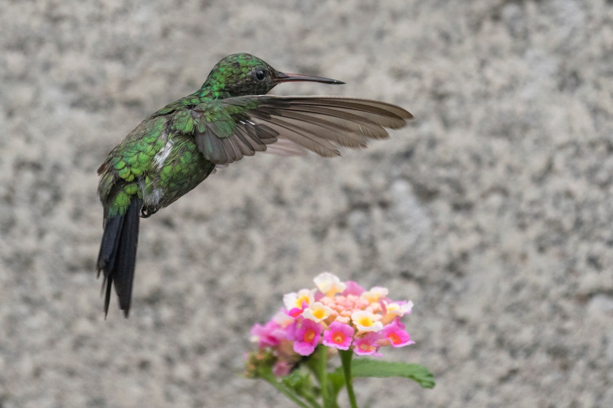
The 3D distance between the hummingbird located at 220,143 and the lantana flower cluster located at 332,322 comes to five centimetres.
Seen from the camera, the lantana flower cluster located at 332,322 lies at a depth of twenty-four centimetres.
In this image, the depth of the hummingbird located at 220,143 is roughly twenty-five centimetres.
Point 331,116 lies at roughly twenty-five centimetres from the camera.
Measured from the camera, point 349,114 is twenty-four centimetres away.
